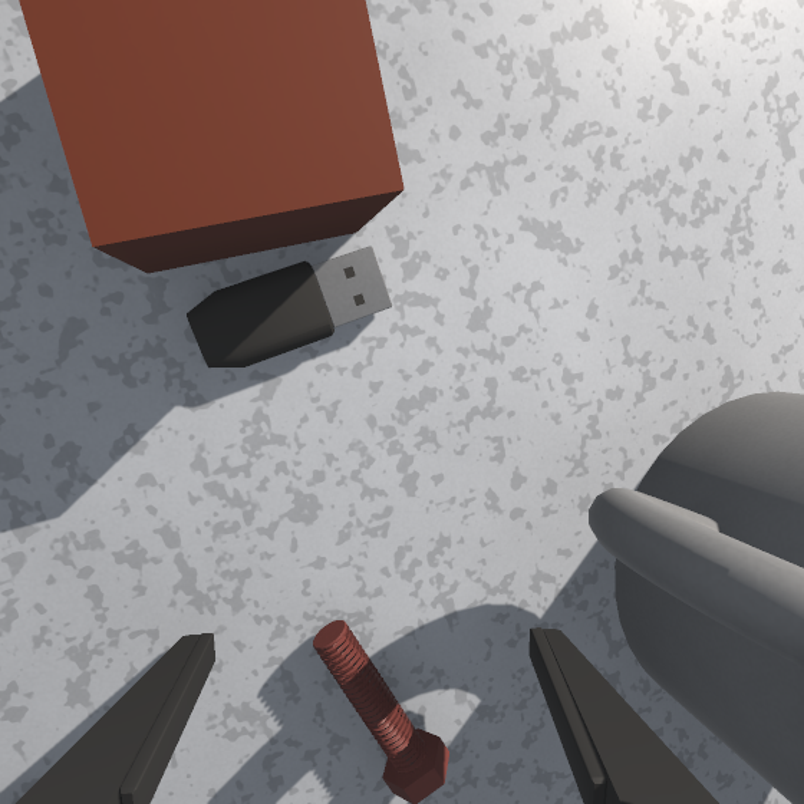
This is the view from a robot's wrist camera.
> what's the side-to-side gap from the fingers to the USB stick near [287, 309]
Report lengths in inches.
Left 0.6 inches
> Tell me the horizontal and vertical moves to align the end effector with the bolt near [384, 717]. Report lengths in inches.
Right 0.1 inches, down 0.6 inches
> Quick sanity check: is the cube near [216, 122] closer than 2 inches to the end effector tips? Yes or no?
No
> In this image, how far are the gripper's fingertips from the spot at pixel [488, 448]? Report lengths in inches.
1.8 inches
